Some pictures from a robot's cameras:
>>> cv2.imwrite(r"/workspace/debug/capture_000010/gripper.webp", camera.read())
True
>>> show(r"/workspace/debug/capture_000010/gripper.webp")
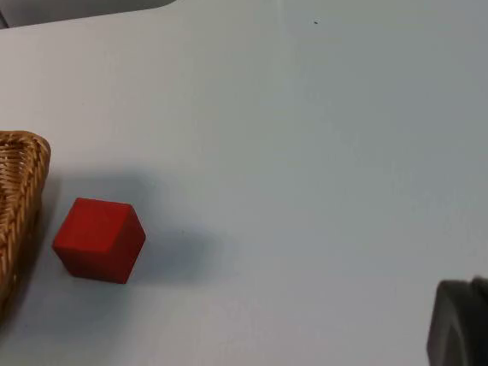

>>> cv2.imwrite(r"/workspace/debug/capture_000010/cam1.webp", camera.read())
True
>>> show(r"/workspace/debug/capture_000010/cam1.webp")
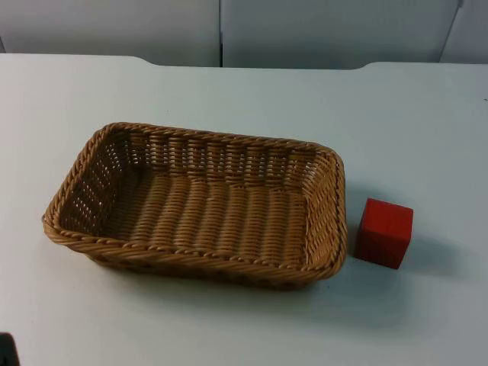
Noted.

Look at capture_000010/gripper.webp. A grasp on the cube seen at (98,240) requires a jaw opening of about 68 millimetres.
